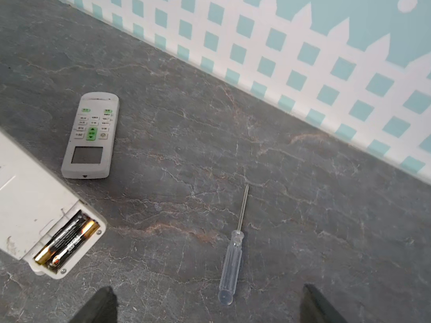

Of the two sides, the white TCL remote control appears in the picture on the left.
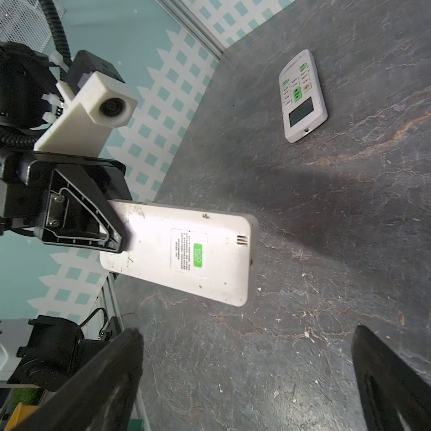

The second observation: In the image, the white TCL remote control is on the right.
